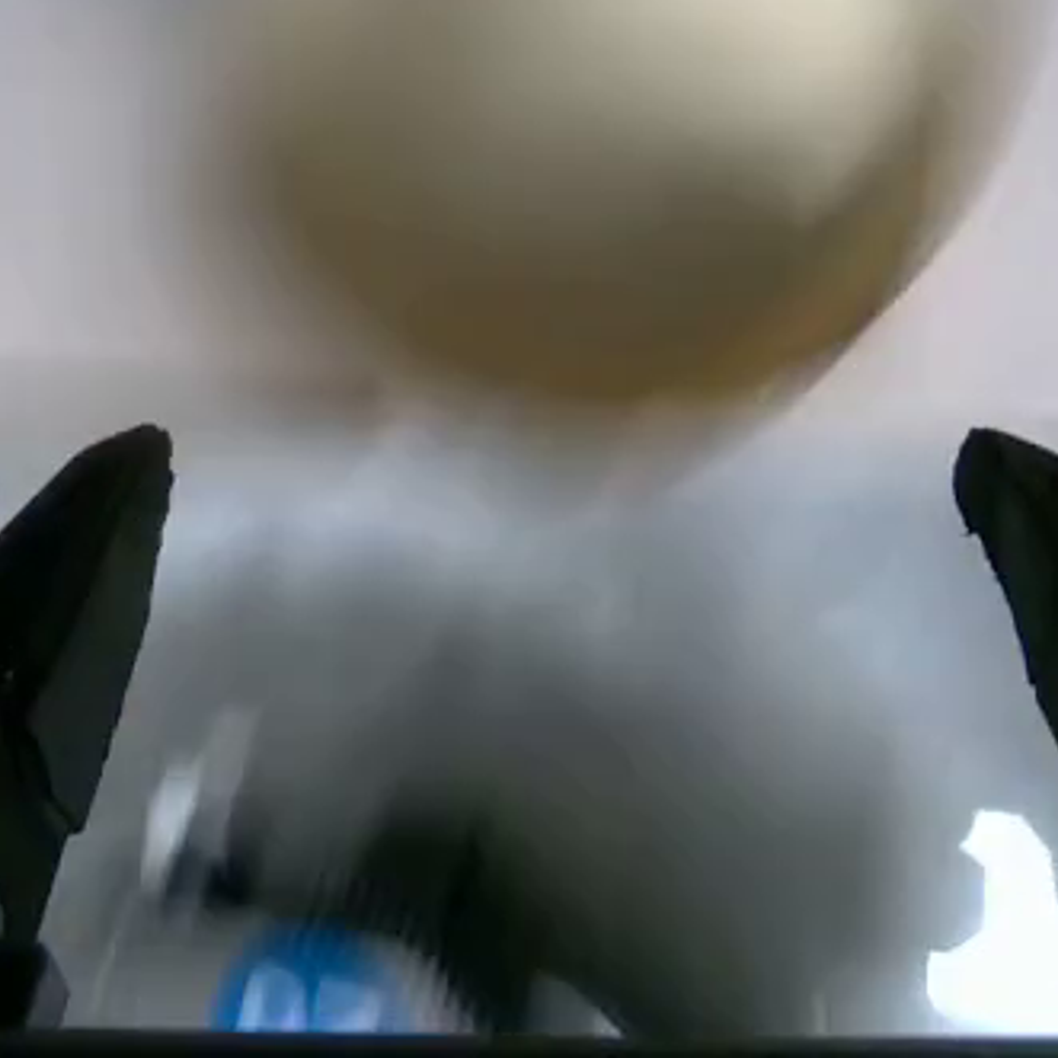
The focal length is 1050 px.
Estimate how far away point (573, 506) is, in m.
0.655
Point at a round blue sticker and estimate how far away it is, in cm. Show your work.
Location: (302, 989)
Edges: (225, 979), (385, 979)
Apparent size = 385 - 225 = 160 px
Real size ≈ 7.3 cm
Depth = focal length × real size / apparent size = 1050 × 7.3 / 160 = 47.9 cm
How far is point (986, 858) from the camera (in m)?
0.603
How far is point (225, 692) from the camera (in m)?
0.730
